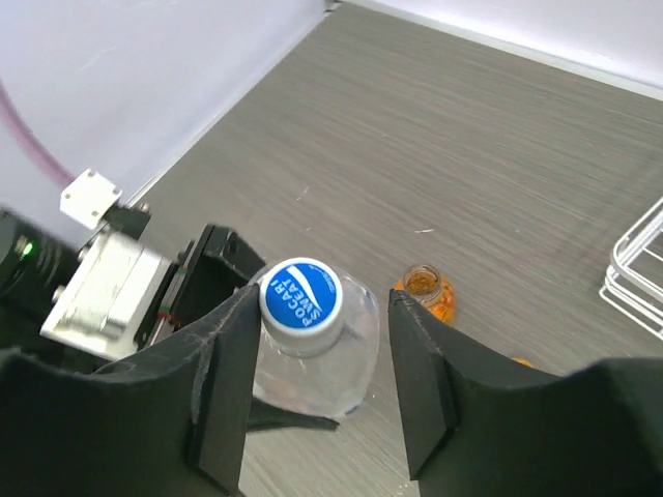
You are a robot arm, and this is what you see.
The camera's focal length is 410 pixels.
> teleop check: sideways distance from claw to the round blue-and-white cap near 300,290? Roughly is fine. Reply in plain English.
Just about 8 mm left.
